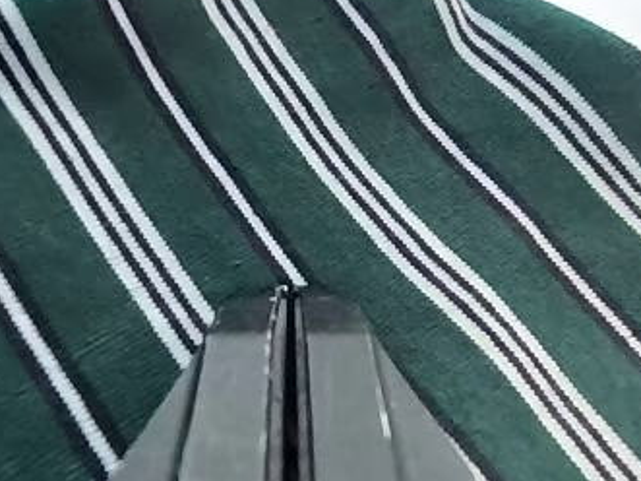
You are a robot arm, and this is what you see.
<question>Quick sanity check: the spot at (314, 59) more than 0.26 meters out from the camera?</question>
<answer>No</answer>
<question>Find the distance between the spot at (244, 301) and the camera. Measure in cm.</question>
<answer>The range from the camera to the spot at (244, 301) is 9.5 centimeters.</answer>
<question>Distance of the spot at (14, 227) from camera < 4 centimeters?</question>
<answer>No</answer>
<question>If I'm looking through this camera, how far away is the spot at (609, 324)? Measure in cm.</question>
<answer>From the lens, the spot at (609, 324) is about 11.4 centimeters away.</answer>
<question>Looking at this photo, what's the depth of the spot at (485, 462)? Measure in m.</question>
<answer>The range from the camera to the spot at (485, 462) is 0.095 meters.</answer>
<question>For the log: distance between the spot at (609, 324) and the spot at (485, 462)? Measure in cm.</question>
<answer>Going straight from the spot at (609, 324) to the spot at (485, 462) covers 3.8 centimeters.</answer>
